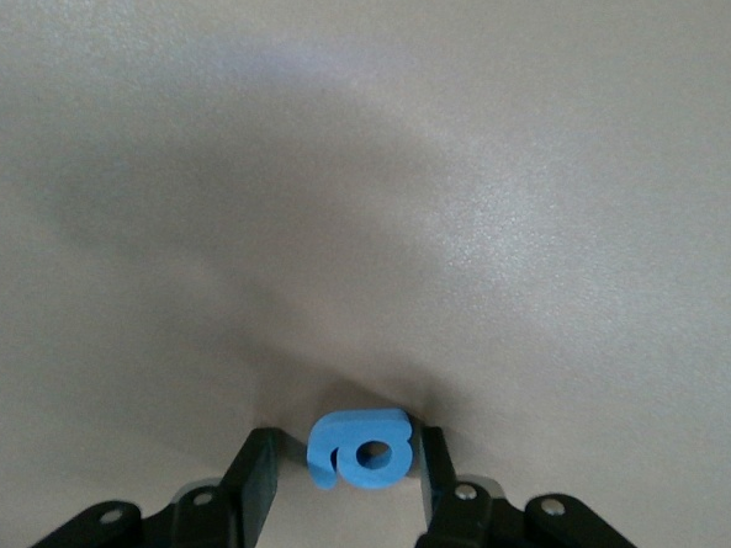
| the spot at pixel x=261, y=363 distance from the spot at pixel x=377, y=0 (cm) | 11.2 |
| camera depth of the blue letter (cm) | 15.3 |
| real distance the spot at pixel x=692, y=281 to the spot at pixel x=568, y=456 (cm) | 6.9 |
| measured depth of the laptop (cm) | no laptop in view |
